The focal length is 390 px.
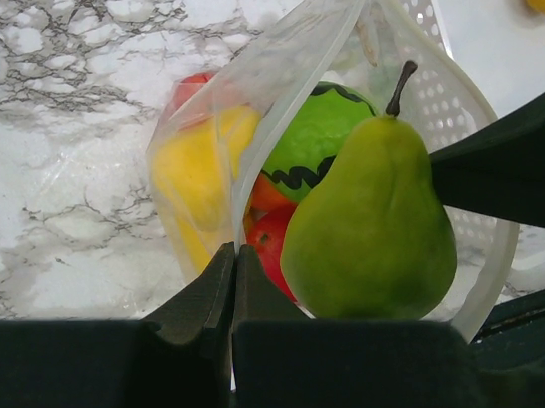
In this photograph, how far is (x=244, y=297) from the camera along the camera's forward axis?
0.092 meters

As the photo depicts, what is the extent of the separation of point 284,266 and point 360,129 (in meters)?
0.064

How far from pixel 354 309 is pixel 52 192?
0.301 m

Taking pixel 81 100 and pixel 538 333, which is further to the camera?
pixel 538 333

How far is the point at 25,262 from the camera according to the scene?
0.339 meters

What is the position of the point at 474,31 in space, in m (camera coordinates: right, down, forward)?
(0.198, -0.169, 0.389)

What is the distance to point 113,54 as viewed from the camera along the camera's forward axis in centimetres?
33.8

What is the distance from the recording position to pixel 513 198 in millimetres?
147

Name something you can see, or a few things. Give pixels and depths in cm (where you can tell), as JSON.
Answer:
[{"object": "tabletop", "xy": [52, 107], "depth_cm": 33.3}, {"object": "zip-top bag", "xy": [262, 107]}, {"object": "basket", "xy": [454, 97]}]

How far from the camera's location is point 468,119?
30.4cm

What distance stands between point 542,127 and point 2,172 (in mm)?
380

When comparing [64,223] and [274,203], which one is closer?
[274,203]

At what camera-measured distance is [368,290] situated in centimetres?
14.0

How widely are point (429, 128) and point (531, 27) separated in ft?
0.557

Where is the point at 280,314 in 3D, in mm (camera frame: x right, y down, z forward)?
(2, 23, 82)

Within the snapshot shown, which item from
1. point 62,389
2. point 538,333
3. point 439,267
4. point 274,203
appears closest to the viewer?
point 62,389

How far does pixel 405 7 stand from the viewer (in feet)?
1.081

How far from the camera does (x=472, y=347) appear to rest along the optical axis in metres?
0.420
